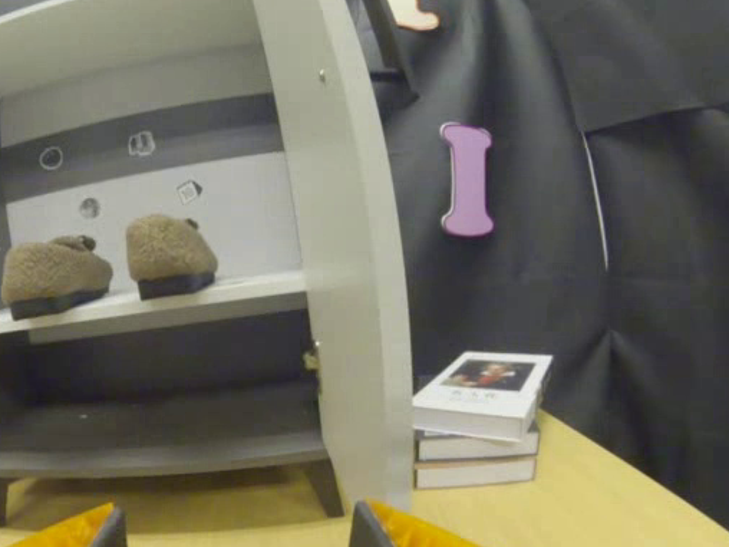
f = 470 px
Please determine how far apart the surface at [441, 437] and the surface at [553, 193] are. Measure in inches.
Roughly 28.2in
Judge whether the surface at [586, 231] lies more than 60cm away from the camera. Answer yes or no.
Yes
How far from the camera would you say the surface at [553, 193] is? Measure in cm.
Roughly 103.1cm
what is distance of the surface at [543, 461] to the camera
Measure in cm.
Roughly 65.3cm
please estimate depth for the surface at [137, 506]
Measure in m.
Roughly 0.502m
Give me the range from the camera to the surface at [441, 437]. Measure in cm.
Roughly 63.9cm
